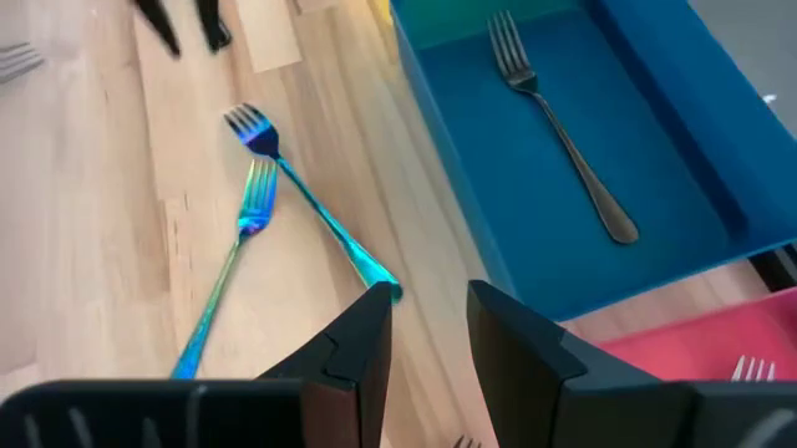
Operator: From the wrist camera, does the red tray @ (690,350) show up left or right of the gripper?
Robot: right
Operator: How far should the end effector advance along its axis to be level with the red tray @ (690,350)?
Robot: 112 millimetres
Operator: Per the end effector's camera, does it need to go up or down to point at the dark fork @ (253,128)?
Robot: up
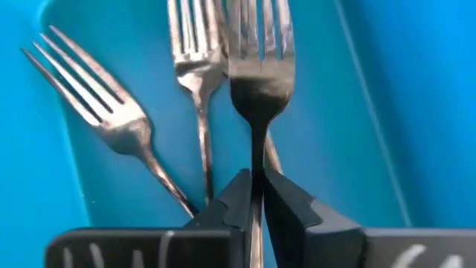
Operator: From the wrist camera, does the grey fork @ (120,123) show up left or right of the gripper?
Robot: left
Operator: How far should the end effector advance along its axis to be level with the grey fork @ (120,123)?
Robot: 25 millimetres
Operator: Per the end effector's camera, does it need to go up or down to point at the grey fork @ (120,123)?
Robot: up
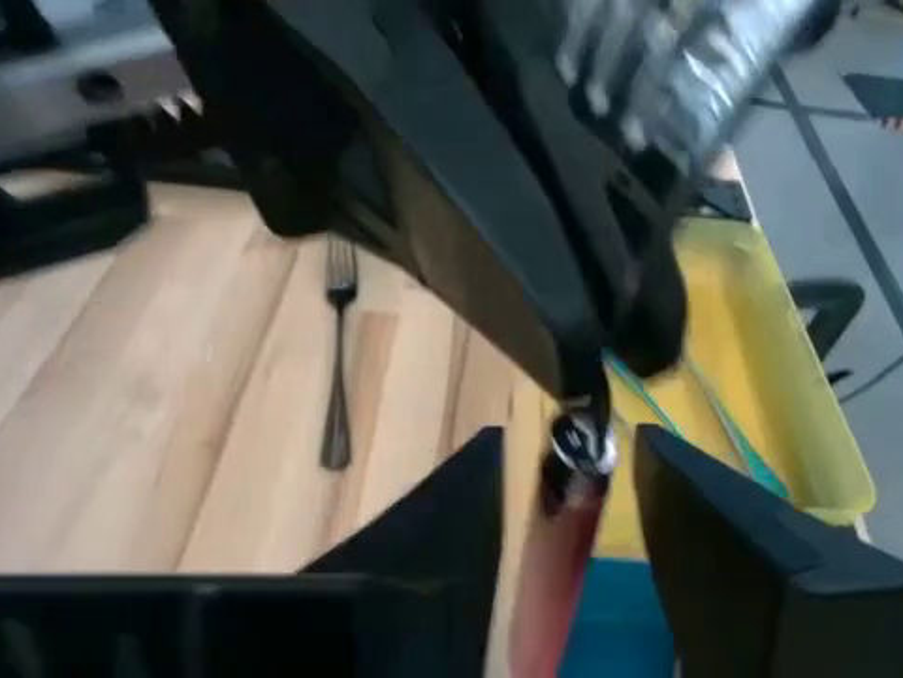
Operator: From the wrist camera, does the yellow tray @ (751,351) show up left or right of the gripper?
Robot: right
Operator: How far should the end effector advance along its axis to be level with the yellow tray @ (751,351)?
Robot: 355 millimetres
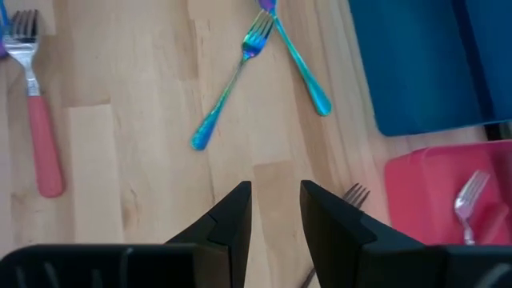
Operator: From the wrist camera, does the blue tray @ (436,42) show up left or right of the gripper?
Robot: right
Operator: How far should the end effector advance along its axis to be level with the blue tray @ (436,42)?
Robot: 301 millimetres
